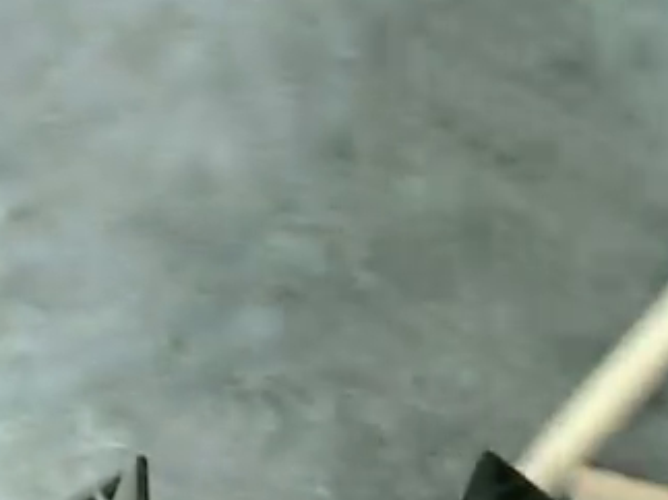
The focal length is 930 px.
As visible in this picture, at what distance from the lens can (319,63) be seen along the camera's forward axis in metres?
0.144

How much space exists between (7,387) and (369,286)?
62 millimetres

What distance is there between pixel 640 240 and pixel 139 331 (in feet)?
0.245

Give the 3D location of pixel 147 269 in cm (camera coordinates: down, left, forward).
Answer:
(0.3, 2.9, 14.7)

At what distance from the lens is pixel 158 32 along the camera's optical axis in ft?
0.488

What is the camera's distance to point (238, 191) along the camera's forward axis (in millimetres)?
145

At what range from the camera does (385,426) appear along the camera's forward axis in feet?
0.455

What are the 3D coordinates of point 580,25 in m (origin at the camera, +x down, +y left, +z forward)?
(-0.031, -0.034, 0.139)

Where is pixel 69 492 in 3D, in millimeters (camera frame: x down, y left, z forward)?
(39, 43, 146)

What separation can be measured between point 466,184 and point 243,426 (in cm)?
4.9

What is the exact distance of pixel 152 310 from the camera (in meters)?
0.146

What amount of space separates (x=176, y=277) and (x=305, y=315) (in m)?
0.021

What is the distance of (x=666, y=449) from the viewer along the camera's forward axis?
0.132 meters

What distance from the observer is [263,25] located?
14.6 cm

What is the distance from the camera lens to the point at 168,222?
0.147m

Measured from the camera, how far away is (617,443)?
0.134 meters
